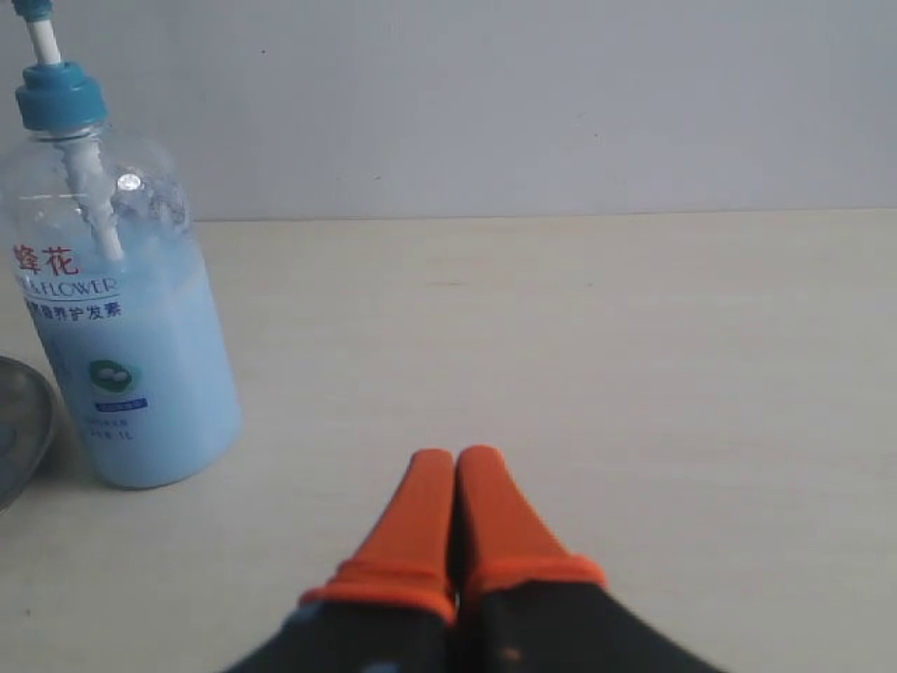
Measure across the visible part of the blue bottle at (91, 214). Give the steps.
True size ≈ 22.0 cm
Edges: (31, 66), (196, 473)
Size in pixels = √((196 - 31)² + (473 - 66)²) = 439 px
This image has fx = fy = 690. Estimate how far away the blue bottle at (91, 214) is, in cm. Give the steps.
Distance from the camera = focal length · true size / size in pixels = 690 · 22.0 / 439 = 34.6 cm
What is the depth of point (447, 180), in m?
0.671
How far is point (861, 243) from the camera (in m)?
0.596
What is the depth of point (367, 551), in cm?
8.4
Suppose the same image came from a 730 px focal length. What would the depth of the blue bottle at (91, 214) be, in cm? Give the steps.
Distance from the camera = focal length · true size / size in pixels = 730 · 22.0 / 439 = 36.6 cm
